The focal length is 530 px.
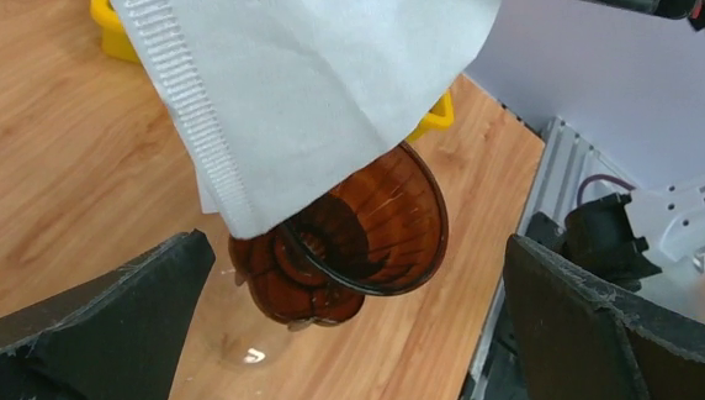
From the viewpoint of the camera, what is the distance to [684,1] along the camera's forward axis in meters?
0.148

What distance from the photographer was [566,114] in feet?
2.632

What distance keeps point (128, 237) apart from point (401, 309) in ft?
0.831

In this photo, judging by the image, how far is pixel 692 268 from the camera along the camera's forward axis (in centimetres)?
78.6

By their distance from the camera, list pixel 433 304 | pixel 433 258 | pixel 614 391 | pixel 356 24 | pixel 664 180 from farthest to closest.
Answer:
pixel 664 180 → pixel 433 304 → pixel 433 258 → pixel 356 24 → pixel 614 391

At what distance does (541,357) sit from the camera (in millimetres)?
120

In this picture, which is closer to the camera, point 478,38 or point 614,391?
point 614,391

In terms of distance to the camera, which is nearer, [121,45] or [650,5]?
[650,5]

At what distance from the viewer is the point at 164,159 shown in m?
0.468

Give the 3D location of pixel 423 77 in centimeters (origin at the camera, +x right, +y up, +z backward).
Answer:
(1.7, 2.9, -12.7)

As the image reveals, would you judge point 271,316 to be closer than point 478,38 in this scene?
No

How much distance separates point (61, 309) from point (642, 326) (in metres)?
0.096

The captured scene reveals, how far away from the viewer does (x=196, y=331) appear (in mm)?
415

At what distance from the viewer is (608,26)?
0.692 m

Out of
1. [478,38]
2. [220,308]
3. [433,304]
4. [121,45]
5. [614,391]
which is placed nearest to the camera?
[614,391]

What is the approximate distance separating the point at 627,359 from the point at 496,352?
489 millimetres

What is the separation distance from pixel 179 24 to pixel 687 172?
857 millimetres

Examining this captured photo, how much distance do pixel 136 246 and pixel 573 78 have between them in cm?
63.1

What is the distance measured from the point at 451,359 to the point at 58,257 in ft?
1.155

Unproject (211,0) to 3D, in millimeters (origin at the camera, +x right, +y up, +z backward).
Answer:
(-24, 34, -89)

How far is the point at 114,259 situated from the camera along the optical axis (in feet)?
1.346

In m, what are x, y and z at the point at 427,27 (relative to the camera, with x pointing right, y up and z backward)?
(0.017, 0.038, -0.118)

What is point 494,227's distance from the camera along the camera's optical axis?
629 mm
